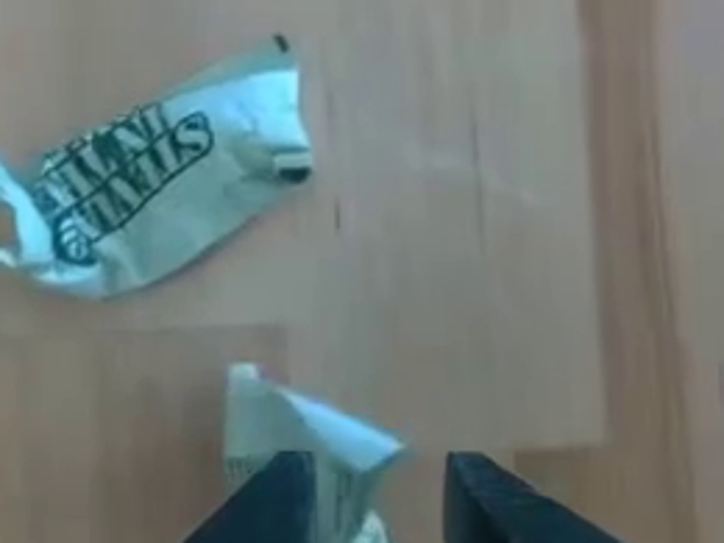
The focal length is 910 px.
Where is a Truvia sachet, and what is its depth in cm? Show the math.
Pixel: (129, 199)
Endpoints: (11, 234), (302, 128)
Apparent size = √((302 − 11)² + (234 − 128)²) = 310 px
True size ≈ 4.0 cm
Depth = focal length × true size / apparent size = 910 × 4.0 / 310 = 11.7 cm
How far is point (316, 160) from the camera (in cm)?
12.8
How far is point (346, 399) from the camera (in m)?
0.127
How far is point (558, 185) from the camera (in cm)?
12.5
